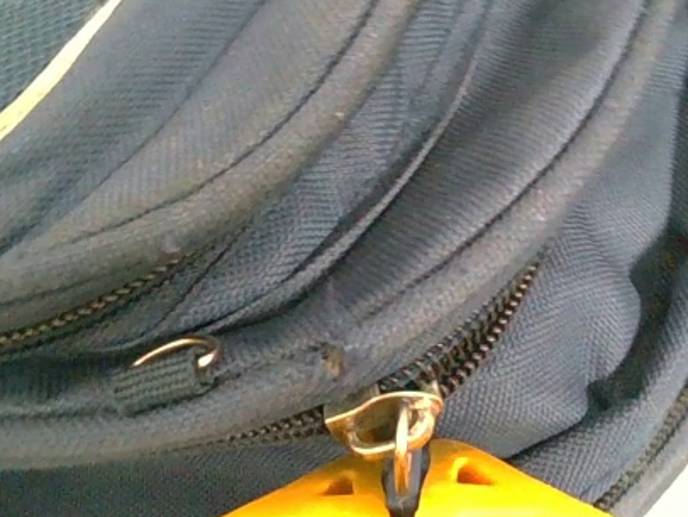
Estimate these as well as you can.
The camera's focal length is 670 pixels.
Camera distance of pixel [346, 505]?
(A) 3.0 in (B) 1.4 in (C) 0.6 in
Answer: A
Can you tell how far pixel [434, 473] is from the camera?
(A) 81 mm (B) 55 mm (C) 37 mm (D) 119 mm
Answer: A
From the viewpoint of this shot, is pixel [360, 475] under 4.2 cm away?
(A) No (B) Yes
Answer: A
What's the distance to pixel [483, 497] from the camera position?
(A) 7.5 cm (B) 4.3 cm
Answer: A
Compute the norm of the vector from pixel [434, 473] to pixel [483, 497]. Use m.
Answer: 0.008 m
